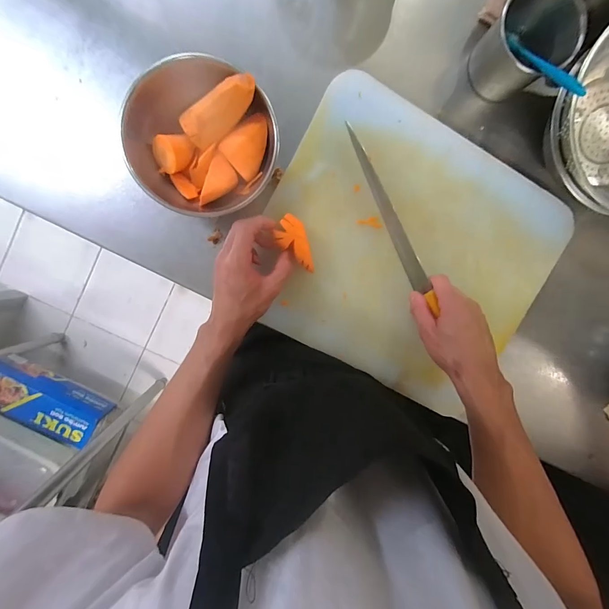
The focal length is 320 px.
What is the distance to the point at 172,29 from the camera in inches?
15.89

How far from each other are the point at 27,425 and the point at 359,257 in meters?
1.086

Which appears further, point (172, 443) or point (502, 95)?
point (502, 95)

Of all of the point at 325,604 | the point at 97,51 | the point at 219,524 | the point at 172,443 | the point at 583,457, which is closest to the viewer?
the point at 325,604

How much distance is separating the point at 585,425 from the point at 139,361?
1404 millimetres

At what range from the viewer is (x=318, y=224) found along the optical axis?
1.397 ft

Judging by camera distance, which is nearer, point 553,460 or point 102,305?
point 553,460

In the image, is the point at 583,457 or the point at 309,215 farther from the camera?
the point at 583,457

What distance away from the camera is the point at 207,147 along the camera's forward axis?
1.277 ft

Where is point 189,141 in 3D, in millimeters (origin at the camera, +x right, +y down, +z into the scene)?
(-137, -195, 381)

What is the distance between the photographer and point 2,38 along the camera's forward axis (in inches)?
16.10

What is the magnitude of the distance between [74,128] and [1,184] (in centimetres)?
12.0

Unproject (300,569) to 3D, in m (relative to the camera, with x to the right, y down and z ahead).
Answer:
(-0.002, 0.139, 0.167)

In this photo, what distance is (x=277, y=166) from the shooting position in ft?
1.397

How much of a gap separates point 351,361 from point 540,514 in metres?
0.247

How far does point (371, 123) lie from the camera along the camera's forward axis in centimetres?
40.7

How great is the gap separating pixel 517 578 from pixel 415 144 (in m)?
0.435

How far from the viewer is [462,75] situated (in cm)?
45.6

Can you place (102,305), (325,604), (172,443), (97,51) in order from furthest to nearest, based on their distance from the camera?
(102,305) → (97,51) → (172,443) → (325,604)

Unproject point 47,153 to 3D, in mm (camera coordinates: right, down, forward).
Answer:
(-355, -209, 441)

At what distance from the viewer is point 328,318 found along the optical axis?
1.455 ft

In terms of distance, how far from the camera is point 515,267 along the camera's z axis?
0.441m

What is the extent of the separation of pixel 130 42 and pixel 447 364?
55.5cm
